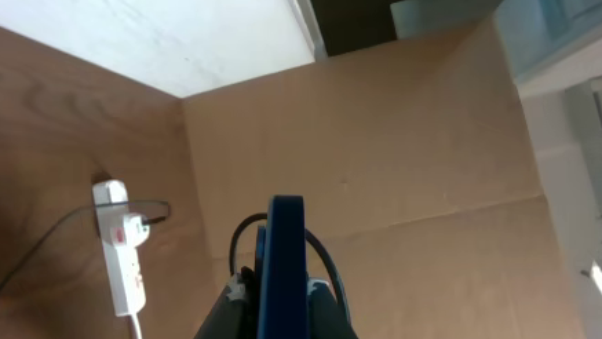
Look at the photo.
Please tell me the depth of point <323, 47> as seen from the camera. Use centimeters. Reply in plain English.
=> Roughly 100.8 centimetres.
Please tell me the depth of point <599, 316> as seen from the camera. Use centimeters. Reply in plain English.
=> Roughly 331.3 centimetres.
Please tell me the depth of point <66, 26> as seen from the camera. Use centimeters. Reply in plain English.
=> Roughly 59.2 centimetres.
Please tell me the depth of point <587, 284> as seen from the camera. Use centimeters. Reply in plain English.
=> Roughly 333.9 centimetres.
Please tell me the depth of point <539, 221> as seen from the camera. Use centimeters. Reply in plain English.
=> Roughly 94.8 centimetres.
